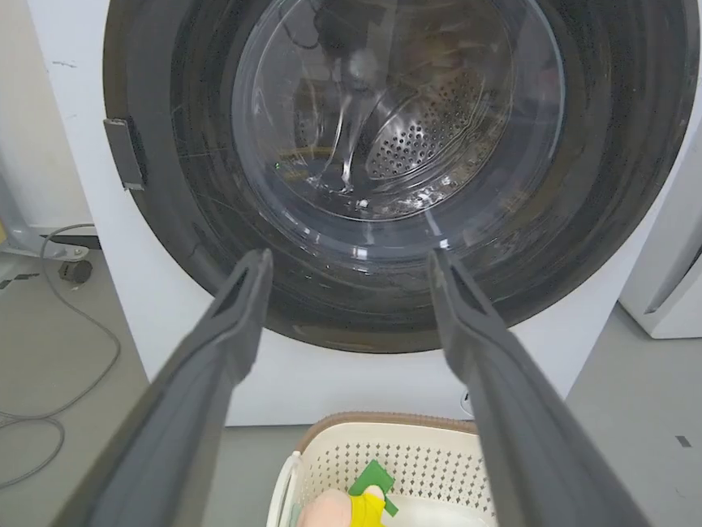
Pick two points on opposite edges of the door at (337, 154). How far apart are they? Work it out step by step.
True size ≈ 48.8 cm
Edges: (113, 154), (676, 154)
Apparent size = 676 - 113 = 563 px
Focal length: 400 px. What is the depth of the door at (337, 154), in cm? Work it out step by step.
Depth = focal length × true size / apparent size = 400 × 48.8 / 563 = 34.7 cm
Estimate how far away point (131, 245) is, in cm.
42.2
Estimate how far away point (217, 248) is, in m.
0.395
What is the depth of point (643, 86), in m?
0.314
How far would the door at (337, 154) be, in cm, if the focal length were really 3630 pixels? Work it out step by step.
Depth = focal length × true size / apparent size = 3630 × 48.8 / 563 = 314.6 cm
